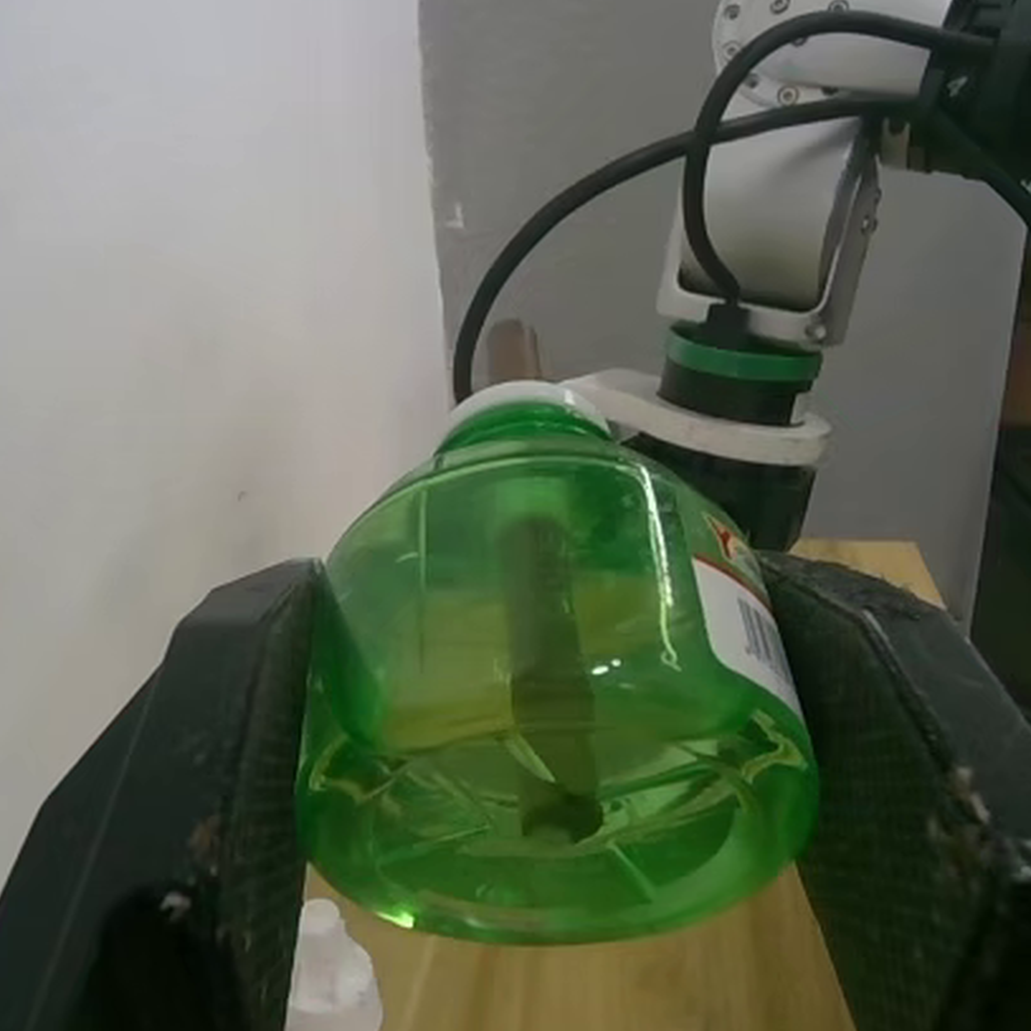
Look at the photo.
### need width of the bottle
Round it.
The real-world width of the bottle is close to 4 centimetres.

### Estimate the camera's range to the white cap located at x=518, y=391. Round it.
By my estimate, the white cap located at x=518, y=391 is 12 centimetres from the camera.

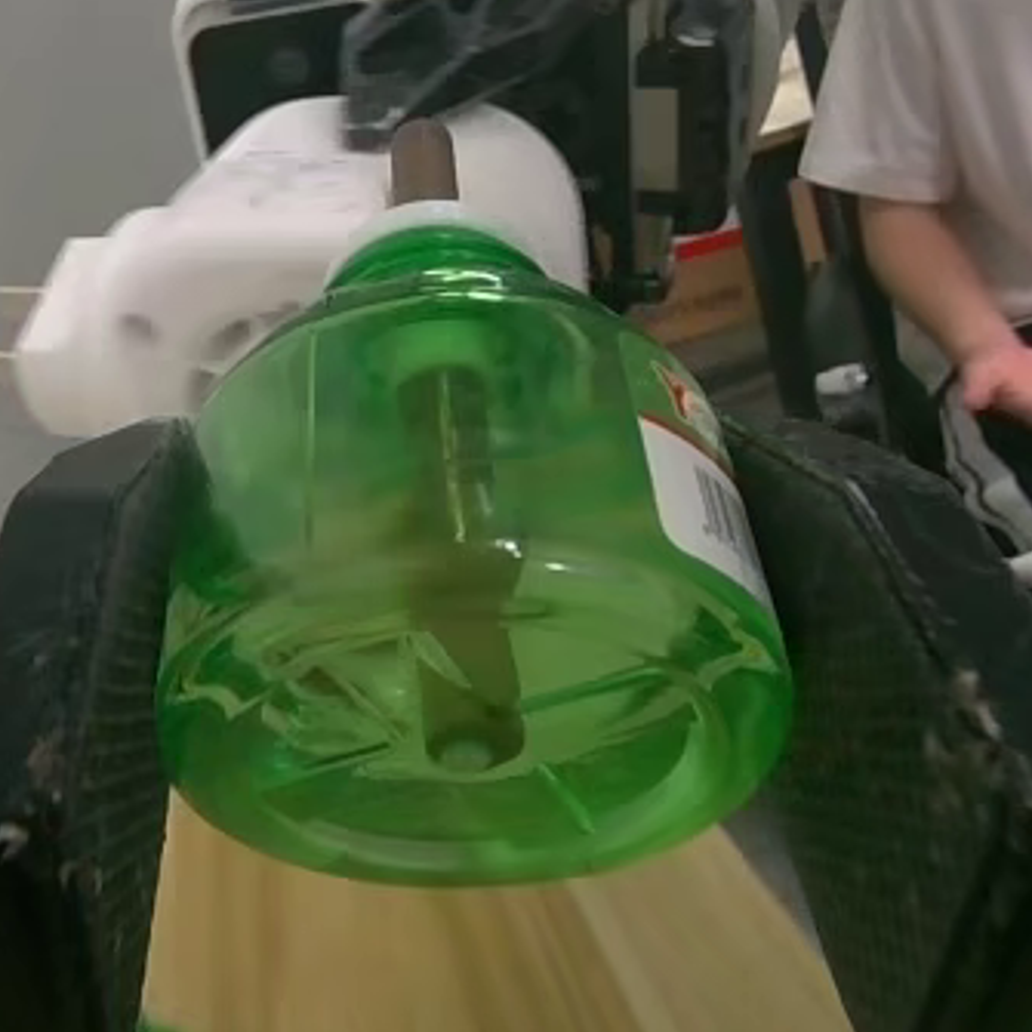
### need width of the green liquid bottle located at x=475, y=636
Round it.
The real-world width of the green liquid bottle located at x=475, y=636 is close to 4 centimetres.

### Estimate the camera's range to the green liquid bottle located at x=475, y=636. Round it.
By my estimate, the green liquid bottle located at x=475, y=636 is 8 centimetres from the camera.

